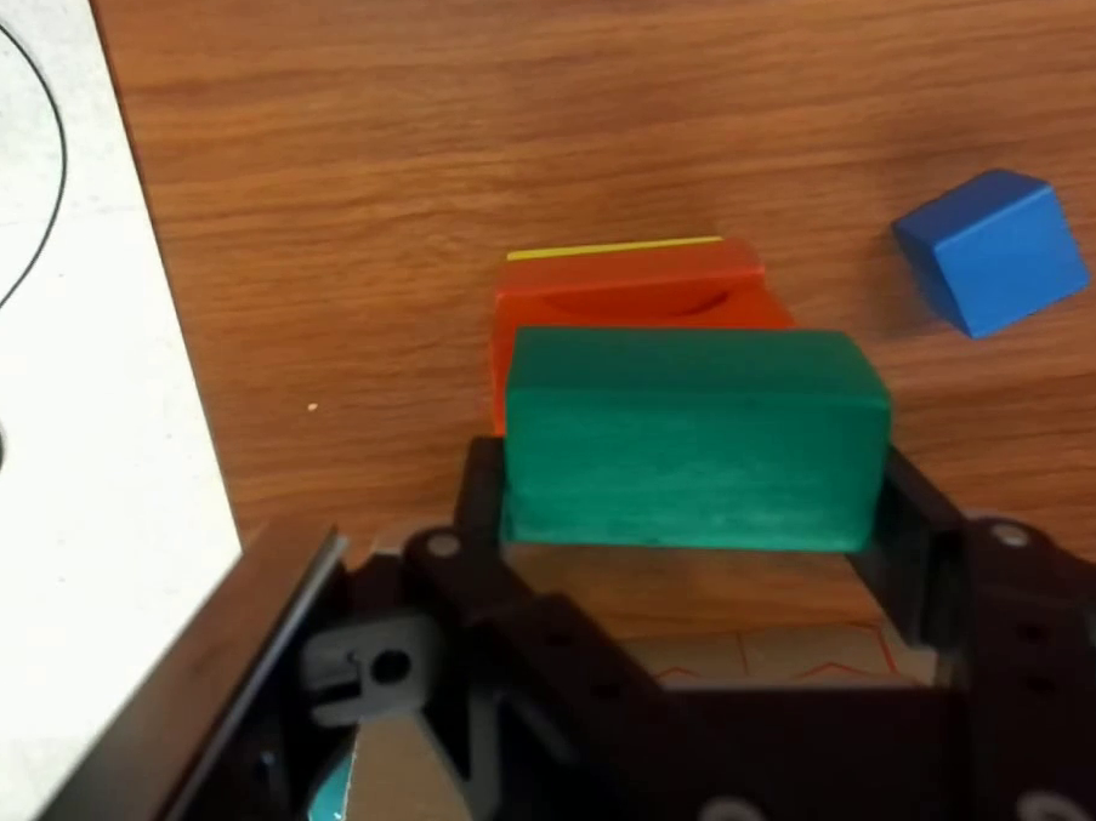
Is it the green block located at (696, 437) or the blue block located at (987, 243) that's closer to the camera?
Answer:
The green block.
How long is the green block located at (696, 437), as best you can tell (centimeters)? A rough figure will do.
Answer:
6 centimeters.
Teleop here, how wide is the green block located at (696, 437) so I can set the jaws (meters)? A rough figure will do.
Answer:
0.04 meters.
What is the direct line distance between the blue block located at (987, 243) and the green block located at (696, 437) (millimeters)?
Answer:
124 millimeters.
